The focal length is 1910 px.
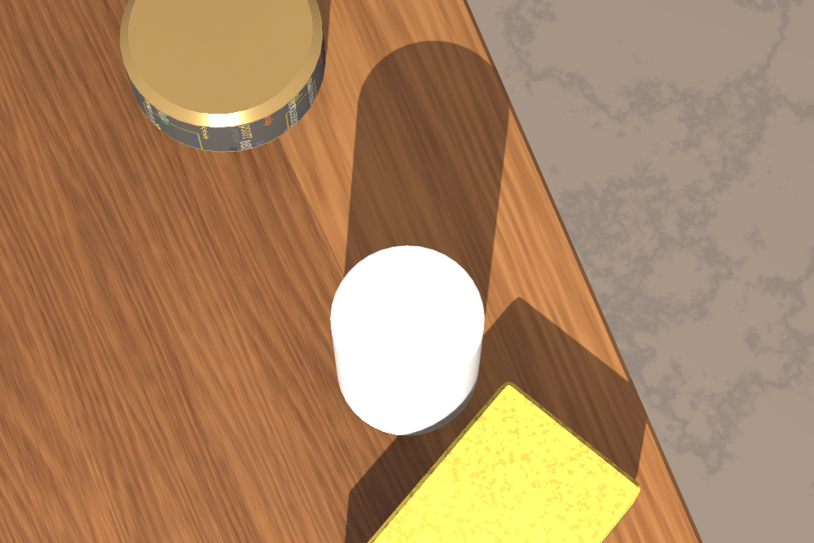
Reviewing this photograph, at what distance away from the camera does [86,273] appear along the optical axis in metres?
0.80

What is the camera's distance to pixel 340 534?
2.495 ft

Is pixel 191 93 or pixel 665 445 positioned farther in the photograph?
pixel 665 445

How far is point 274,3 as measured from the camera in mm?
798

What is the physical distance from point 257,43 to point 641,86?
36.79 inches

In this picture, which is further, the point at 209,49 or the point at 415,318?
the point at 209,49

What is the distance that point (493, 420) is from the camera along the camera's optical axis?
746mm

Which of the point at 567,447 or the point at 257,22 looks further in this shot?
the point at 257,22

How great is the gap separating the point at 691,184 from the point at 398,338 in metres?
0.97

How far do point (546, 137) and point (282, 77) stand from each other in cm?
89.9

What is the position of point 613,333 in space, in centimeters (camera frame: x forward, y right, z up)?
(161.1, 17.4, -5.2)

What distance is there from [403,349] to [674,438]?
2.953 ft

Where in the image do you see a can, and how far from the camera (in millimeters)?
(224,67), 789 millimeters

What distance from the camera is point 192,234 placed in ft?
2.63

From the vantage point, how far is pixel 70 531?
76.1 cm

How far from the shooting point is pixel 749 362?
63.07 inches

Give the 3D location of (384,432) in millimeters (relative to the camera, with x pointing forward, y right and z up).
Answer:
(774, -9, -65)

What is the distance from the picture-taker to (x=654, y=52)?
5.563 ft
